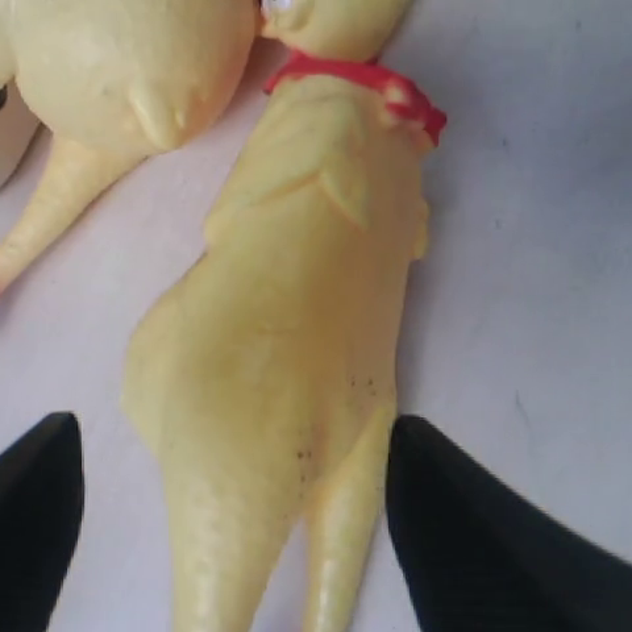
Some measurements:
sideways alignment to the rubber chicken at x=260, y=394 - Right 5 millimeters.
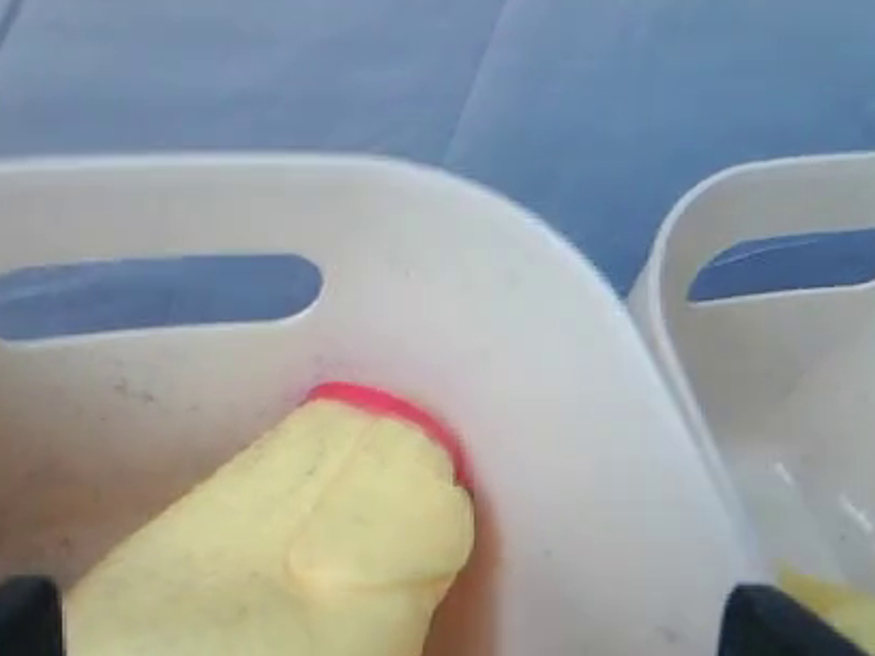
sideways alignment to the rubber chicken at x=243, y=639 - Left 31 millimeters.
